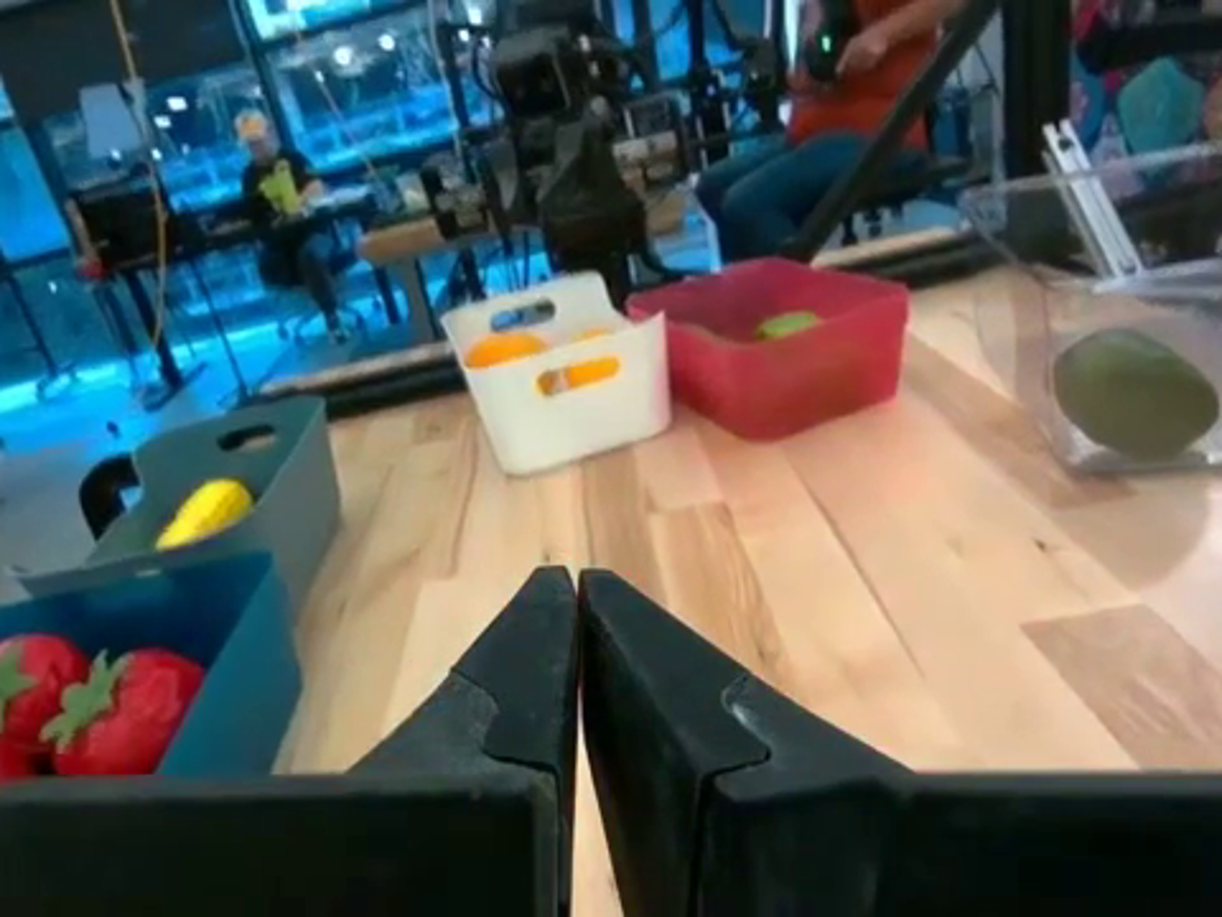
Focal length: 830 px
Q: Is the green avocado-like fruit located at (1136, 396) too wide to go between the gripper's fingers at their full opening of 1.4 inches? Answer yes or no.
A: Yes
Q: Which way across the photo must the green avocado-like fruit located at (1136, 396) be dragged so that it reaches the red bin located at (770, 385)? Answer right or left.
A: left
